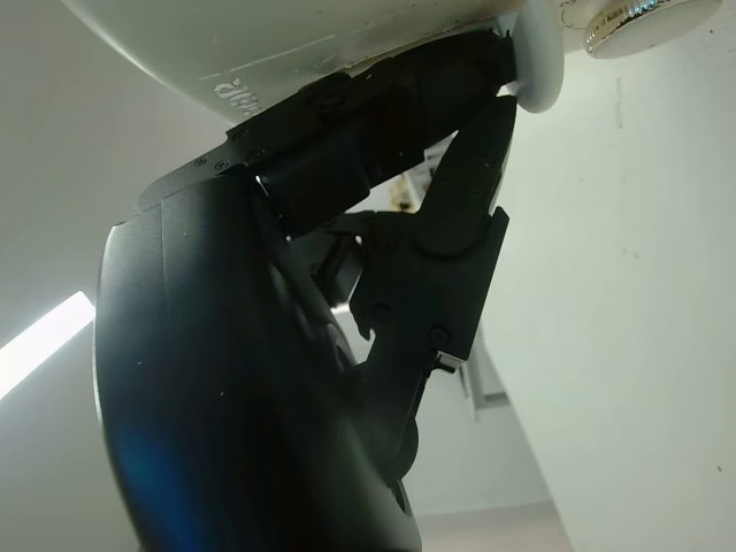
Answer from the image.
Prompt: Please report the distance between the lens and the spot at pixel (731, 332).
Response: Looks like 85 mm.

